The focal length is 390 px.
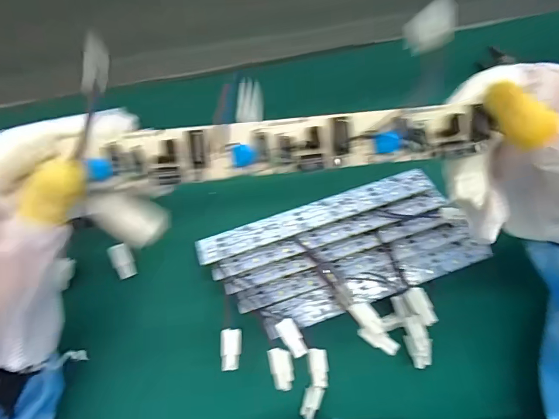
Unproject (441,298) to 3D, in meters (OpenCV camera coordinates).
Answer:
(0.136, 0.074, 0.327)

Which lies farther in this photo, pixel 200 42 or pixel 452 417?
pixel 200 42

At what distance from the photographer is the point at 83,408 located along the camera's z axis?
298 mm

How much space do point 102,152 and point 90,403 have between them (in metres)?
0.224

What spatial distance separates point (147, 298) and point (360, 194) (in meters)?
0.191

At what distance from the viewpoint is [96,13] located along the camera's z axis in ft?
1.492

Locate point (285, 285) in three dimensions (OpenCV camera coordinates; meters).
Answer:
(0.005, 0.059, 0.307)

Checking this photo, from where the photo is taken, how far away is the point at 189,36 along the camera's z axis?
1.716 ft

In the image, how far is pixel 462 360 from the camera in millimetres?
309

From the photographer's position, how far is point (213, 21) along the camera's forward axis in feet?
1.736

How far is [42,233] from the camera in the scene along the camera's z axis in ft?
0.574

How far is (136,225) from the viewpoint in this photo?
194 millimetres

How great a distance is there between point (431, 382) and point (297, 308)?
12.3 centimetres

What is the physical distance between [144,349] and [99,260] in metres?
0.078

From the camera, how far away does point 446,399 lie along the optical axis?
30.3cm

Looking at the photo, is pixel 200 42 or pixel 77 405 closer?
pixel 77 405

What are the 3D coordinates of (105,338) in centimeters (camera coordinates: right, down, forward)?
(-13.3, 9.9, 30.5)

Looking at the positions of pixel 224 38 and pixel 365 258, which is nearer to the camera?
pixel 365 258

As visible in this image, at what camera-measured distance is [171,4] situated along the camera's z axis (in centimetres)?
50.4

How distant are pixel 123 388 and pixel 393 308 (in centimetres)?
21.9

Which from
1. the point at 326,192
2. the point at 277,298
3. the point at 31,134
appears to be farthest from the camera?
the point at 326,192

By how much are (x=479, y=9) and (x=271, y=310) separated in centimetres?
40.0

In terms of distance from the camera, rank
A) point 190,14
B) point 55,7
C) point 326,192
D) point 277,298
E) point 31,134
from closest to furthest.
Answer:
point 31,134 → point 277,298 → point 326,192 → point 55,7 → point 190,14
